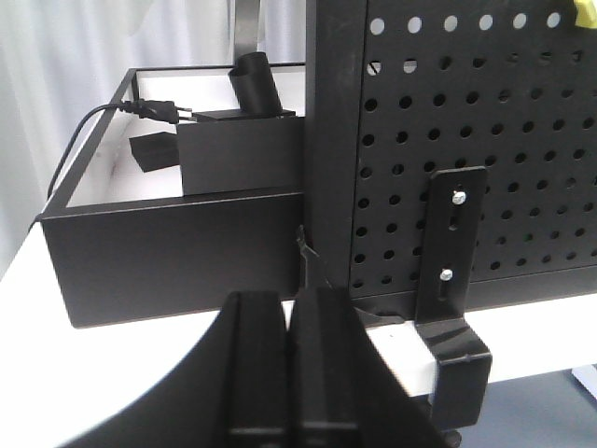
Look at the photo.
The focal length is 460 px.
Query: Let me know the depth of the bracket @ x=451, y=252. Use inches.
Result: 9.5 in
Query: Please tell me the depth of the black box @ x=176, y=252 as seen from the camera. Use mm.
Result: 250 mm
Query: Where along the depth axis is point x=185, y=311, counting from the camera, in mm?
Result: 268 mm
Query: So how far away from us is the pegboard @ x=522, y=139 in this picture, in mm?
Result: 222 mm
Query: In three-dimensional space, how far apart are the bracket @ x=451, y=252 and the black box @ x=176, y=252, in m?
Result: 0.146 m
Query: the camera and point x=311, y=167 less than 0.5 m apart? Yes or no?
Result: Yes
